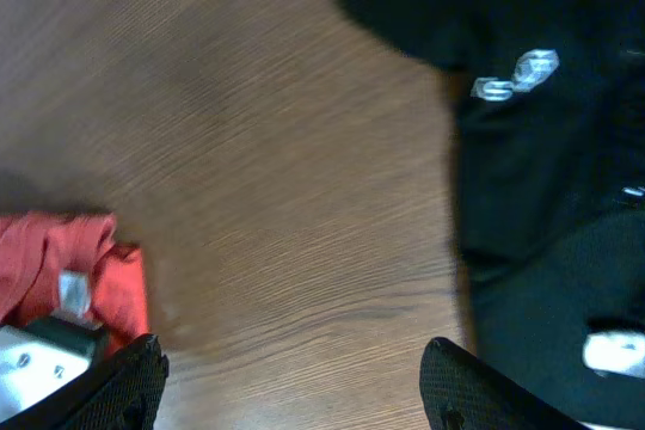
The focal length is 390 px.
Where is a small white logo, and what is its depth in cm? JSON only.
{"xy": [538, 61], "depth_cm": 21.5}
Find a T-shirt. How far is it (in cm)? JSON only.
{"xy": [566, 123], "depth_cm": 22.4}
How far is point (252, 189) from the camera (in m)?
0.300
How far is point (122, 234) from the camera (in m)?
0.342
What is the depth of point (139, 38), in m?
0.312
